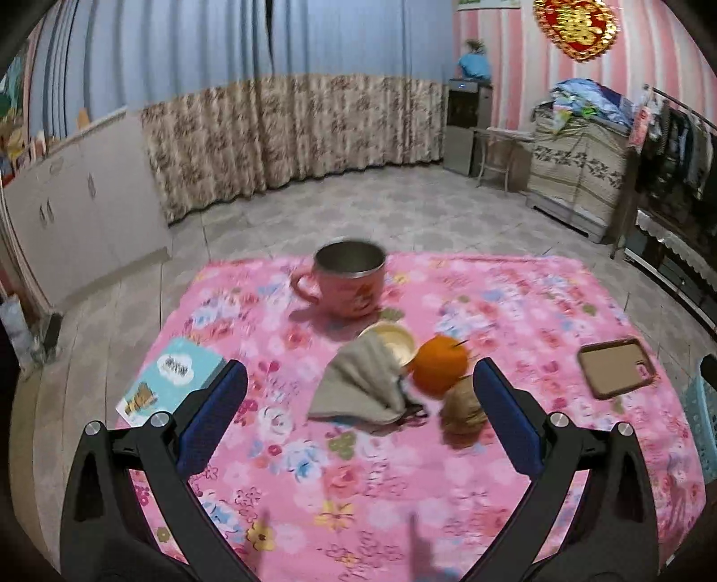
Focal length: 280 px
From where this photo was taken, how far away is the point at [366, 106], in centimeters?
212.4
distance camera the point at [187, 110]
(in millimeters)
1382
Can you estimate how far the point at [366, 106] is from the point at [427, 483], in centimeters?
262.7
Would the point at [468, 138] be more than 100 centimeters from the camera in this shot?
Yep.
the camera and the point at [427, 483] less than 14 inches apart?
Yep.
